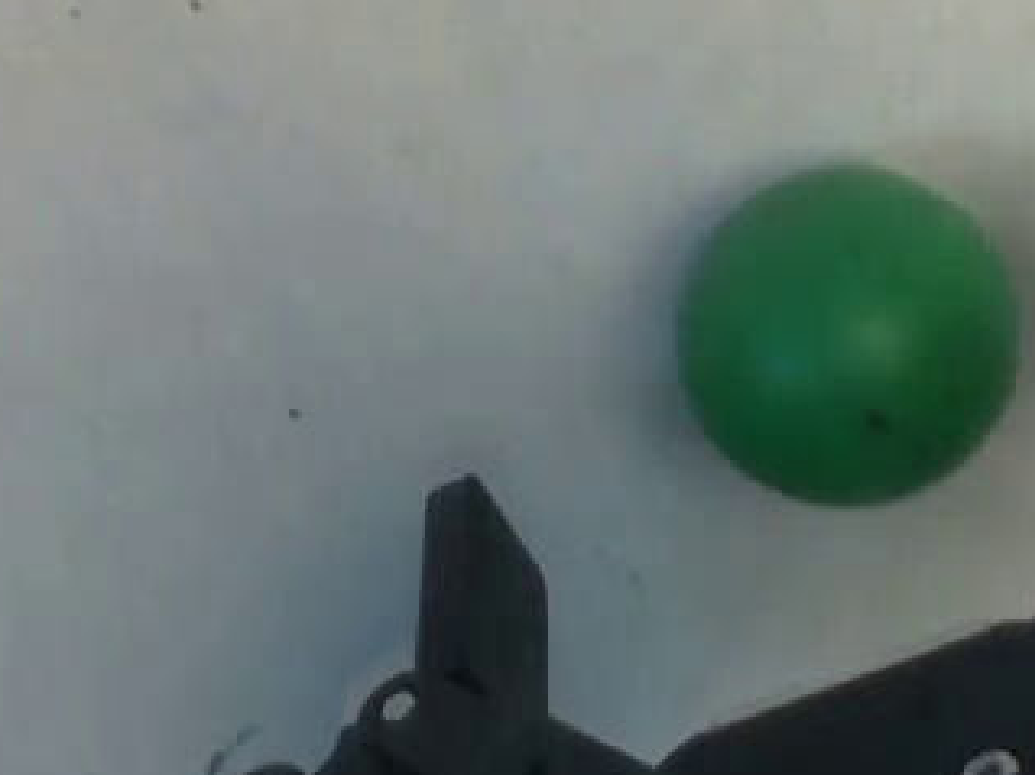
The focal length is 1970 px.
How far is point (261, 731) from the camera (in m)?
0.333
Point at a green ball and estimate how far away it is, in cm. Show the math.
Pixel: (848, 332)
Edges: (676, 333), (1017, 333)
Span in the image = 1017 - 676 = 341 px
True span ≈ 4.3 cm
Distance from the camera = focal length · true span / span in the image = 1970 · 4.3 / 341 = 24.8 cm
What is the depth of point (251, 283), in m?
0.277
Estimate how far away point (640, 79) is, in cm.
25.7
